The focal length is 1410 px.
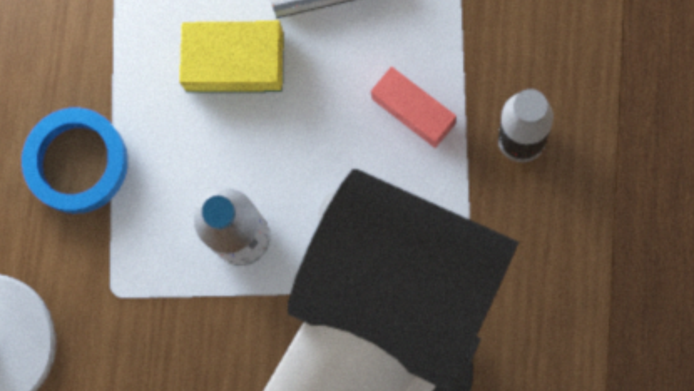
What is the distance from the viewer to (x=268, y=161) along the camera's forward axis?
144.1cm

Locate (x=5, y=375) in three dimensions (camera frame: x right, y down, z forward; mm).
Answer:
(-344, 182, 1407)

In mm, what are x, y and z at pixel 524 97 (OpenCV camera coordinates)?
(160, -89, 1291)

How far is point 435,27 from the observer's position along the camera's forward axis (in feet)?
4.772

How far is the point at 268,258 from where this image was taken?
142.3 cm

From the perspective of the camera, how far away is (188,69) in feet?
4.676

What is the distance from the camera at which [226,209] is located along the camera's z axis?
4.187ft

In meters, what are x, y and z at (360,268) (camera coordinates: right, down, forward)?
(0.007, 0.040, 0.777)

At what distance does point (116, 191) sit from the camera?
4.724ft

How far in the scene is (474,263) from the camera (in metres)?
0.778

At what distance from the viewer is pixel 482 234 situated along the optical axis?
0.796m

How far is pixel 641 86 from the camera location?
2.322m
